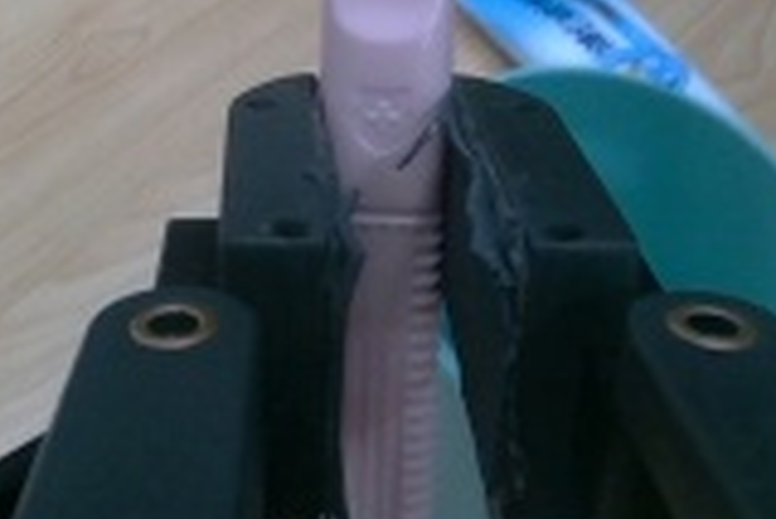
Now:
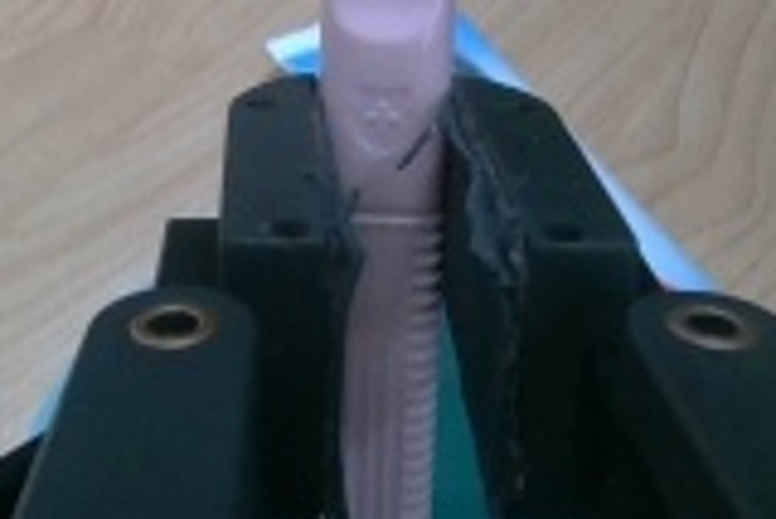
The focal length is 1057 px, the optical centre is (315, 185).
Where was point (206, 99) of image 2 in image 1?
hidden
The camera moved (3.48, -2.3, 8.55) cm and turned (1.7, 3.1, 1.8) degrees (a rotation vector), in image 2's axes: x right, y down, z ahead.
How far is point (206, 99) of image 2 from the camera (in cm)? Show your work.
Match in image 1: hidden, so can't triangulate
Estimated depth ≈ 28.0 cm
